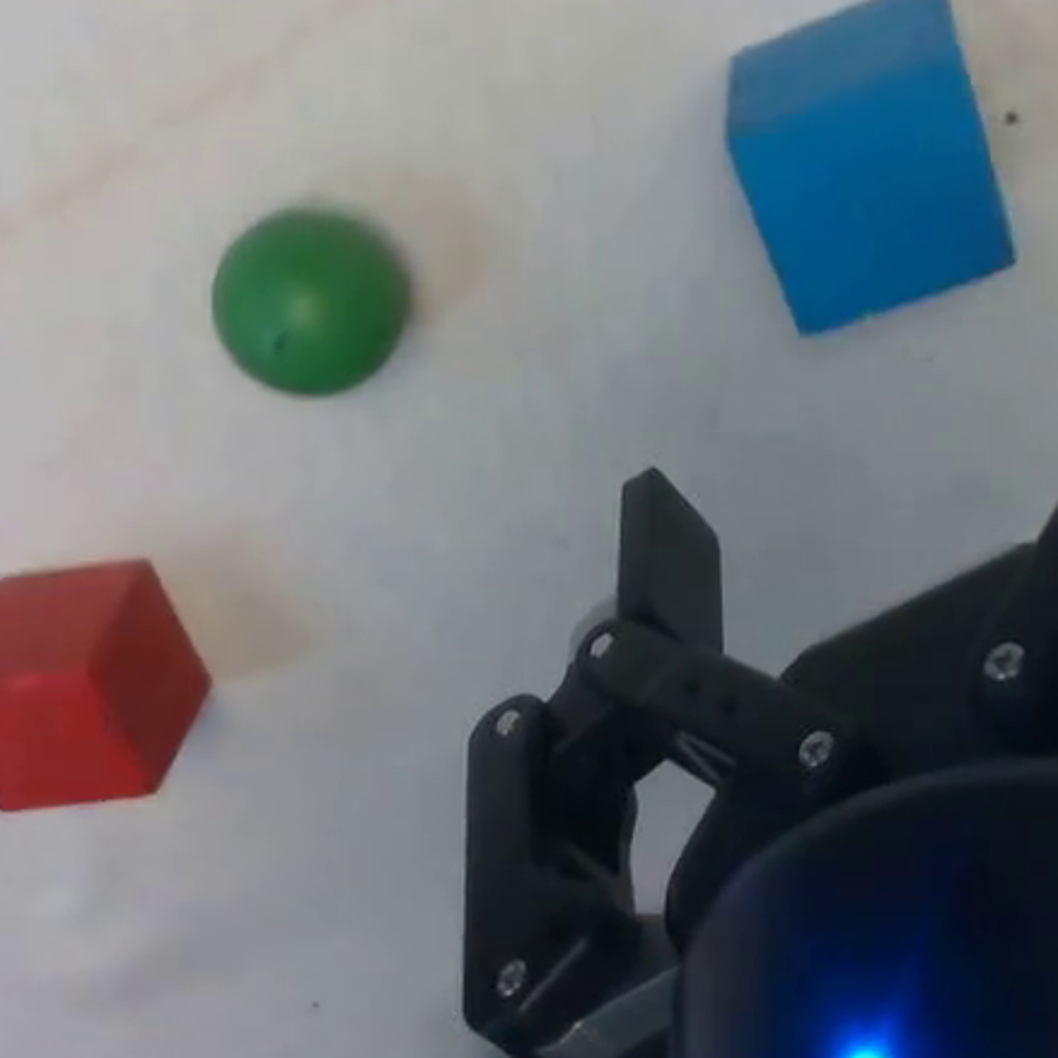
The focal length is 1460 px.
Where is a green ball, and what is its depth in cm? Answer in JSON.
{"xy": [310, 295], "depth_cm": 33.4}
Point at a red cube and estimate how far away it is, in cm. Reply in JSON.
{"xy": [78, 682], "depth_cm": 39.2}
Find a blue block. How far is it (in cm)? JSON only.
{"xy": [856, 138], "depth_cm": 28.9}
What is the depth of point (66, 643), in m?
0.400
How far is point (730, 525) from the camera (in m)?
0.415
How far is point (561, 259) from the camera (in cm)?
36.7
